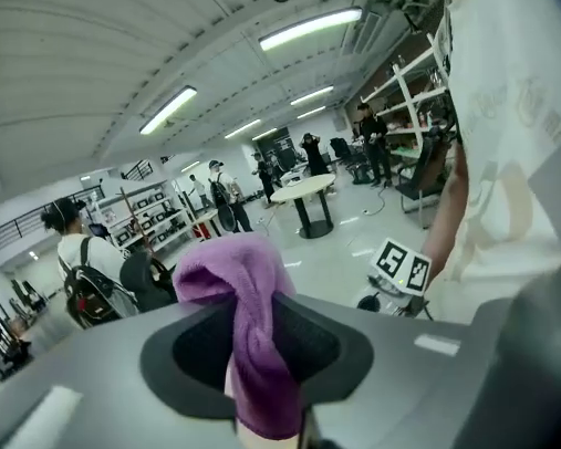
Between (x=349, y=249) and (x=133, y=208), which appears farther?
(x=133, y=208)

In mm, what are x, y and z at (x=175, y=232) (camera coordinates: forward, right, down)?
(3411, -2432, 230)

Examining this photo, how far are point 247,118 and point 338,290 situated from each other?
5367mm

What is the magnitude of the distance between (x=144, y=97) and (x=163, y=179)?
226.7 cm

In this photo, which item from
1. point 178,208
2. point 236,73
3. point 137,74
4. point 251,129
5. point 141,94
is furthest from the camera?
point 251,129

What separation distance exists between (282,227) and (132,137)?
3618 mm

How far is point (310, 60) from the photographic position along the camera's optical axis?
2.600 metres

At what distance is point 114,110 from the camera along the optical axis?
4.342ft

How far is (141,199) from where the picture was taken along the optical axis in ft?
8.721

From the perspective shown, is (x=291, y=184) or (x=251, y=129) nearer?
(x=291, y=184)

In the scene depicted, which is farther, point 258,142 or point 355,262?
point 258,142

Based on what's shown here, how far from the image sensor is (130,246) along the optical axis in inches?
91.52

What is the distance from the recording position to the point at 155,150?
10.958ft

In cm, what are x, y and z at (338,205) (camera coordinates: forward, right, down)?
(328.1, 114.7, -37.2)

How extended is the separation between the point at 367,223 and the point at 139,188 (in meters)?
4.156

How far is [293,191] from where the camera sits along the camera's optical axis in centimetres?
232.8

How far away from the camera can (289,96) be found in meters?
4.447

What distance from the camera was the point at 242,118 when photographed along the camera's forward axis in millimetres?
4640

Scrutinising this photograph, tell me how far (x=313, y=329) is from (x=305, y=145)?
4221 millimetres

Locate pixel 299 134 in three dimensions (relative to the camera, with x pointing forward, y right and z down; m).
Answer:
(5.121, 0.698, -2.974)

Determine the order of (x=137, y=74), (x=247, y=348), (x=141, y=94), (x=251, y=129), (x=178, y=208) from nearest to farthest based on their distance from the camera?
(x=247, y=348), (x=137, y=74), (x=141, y=94), (x=178, y=208), (x=251, y=129)

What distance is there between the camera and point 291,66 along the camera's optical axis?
2661 mm

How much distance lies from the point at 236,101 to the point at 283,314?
4235 millimetres
